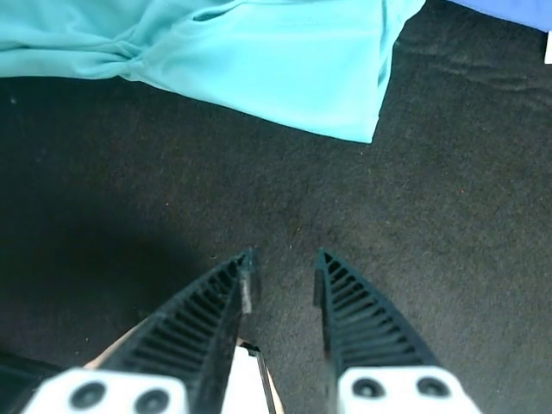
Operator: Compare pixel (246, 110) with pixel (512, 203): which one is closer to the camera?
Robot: Pixel (246, 110)
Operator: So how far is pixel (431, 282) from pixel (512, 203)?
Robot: 2.9 inches
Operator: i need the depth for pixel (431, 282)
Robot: 10.5 inches
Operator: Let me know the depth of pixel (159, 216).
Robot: 9.5 inches
